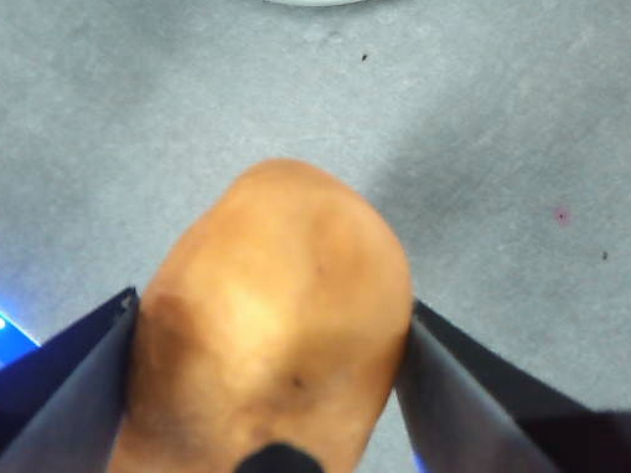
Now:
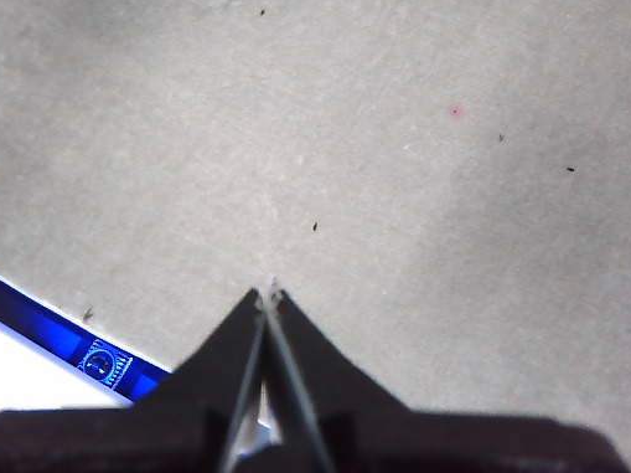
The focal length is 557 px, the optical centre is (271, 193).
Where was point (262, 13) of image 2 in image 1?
[363, 58]
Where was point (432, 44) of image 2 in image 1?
[549, 131]
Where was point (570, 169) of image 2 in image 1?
out of view
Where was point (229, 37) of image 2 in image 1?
[321, 81]
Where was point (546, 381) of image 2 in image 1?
out of view
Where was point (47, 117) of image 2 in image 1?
[95, 140]
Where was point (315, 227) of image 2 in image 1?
hidden
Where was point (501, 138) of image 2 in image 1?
[605, 256]
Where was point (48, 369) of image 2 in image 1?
hidden
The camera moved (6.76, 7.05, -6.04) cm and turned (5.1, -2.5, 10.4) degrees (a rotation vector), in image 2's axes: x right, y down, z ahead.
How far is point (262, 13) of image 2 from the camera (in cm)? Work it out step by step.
Same point in image 1: (363, 58)
Lens distortion: small
Without the rotation = (363, 58) rotated by (-5.1, 2.5, -10.4) degrees = (365, 92)
Parallax in x = 365 - 262 = 103 px
Pixels from centre = 365 - 271 = 94 px
Depth = (focal length × move right - pixels from centre × move ahead) / parallax = (557 × 6.76 - 94 × (-6.04)) / 103 = (3765.32 - (-567.76)) / 103 = 4333.08 / 103 = 42.1 cm
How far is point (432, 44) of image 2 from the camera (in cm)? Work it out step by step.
Same point in image 1: (549, 131)
Lens distortion: small
Without the rotation = (549, 131) rotated by (-5.1, 2.5, -10.4) degrees = (565, 128)
Parallax in x = 565 - 432 = 133 px
Pixels from centre = 565 - 271 = 294 px
Depth = (focal length × move right - pixels from centre × move ahead) / parallax = (557 × 6.76 - 294 × (-6.04)) / 133 = (3765.32 - (-1775.76)) / 133 = 5541.08 / 133 = 41.7 cm
